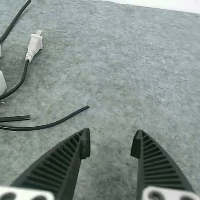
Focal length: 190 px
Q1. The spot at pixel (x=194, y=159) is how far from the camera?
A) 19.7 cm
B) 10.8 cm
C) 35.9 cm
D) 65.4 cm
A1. A

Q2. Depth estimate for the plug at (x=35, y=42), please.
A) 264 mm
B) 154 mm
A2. A

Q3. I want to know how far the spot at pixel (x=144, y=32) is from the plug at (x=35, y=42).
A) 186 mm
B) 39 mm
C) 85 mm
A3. A

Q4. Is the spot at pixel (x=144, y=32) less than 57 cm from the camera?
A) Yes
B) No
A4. A

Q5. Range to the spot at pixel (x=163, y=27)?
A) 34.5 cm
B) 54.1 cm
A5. A

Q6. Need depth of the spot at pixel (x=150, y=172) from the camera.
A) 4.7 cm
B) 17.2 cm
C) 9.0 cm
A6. C

